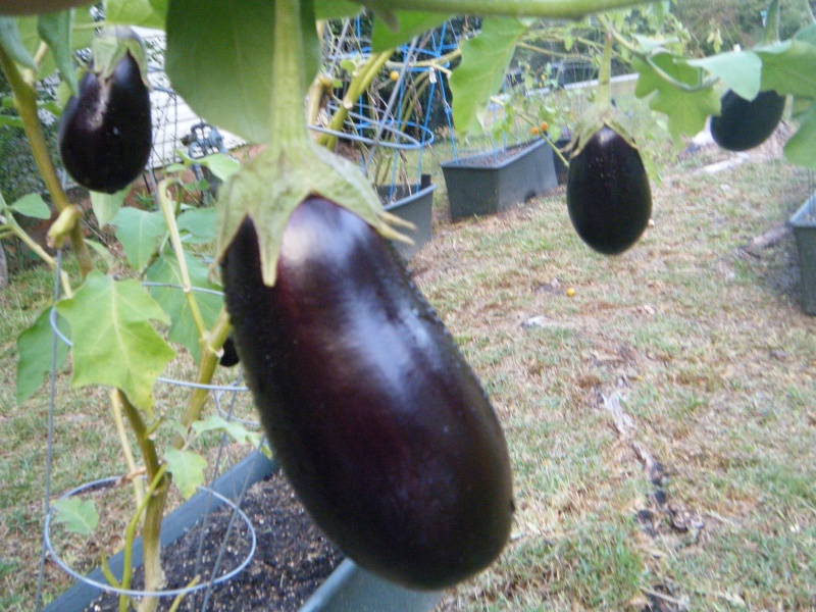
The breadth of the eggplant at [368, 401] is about 0.099 m.
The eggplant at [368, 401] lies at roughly 0.523 m from the camera.
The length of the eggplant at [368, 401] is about 0.200 m.
